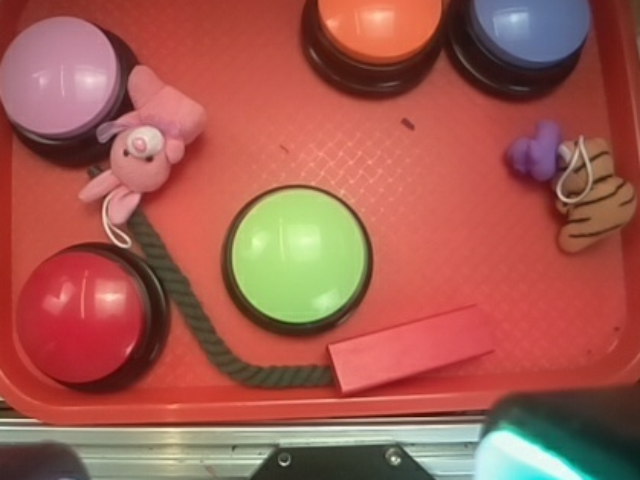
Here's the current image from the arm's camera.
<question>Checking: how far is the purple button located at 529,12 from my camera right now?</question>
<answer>about 30.5 centimetres</answer>
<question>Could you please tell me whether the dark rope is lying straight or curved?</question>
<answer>The dark rope is lying in a curve.</answer>
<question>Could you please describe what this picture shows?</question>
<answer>It shows a red tray seen from above, holding five round coloured buttons with black bases, a pink plush toy, a striped plush toy with a purple part, a dark rope and a red block, with parts of the gripper at the bottom edge.</answer>
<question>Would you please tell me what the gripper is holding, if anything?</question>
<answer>The gripper does not appear to be holding anything.</answer>
